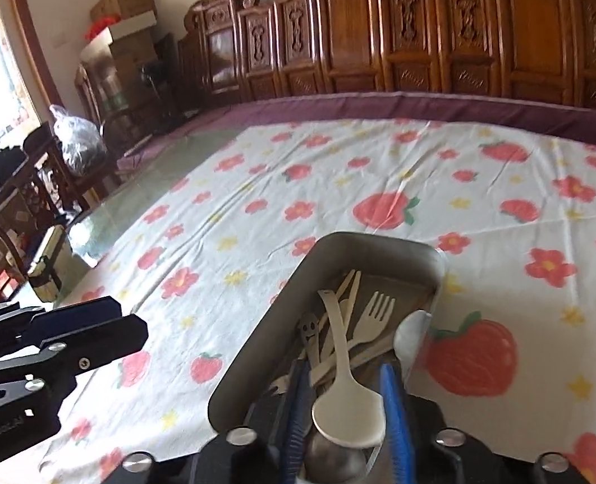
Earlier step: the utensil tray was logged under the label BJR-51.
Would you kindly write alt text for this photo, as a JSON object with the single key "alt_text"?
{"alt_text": "A robot gripper over a metal tray of utensils on a cloth printed with strawberries and flowers."}
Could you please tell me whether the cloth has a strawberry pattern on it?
Yes, the cloth is printed with red strawberries.
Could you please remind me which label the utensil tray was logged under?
BJR-51
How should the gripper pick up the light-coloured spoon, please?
Grip its handle gently.
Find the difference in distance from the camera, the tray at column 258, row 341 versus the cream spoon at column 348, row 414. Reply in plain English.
About 5.0 centimeters further away.
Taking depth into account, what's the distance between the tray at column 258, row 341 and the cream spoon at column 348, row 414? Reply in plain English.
approx 9.0 centimeters
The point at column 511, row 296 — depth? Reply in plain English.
Maybe 27.1 centimeters.
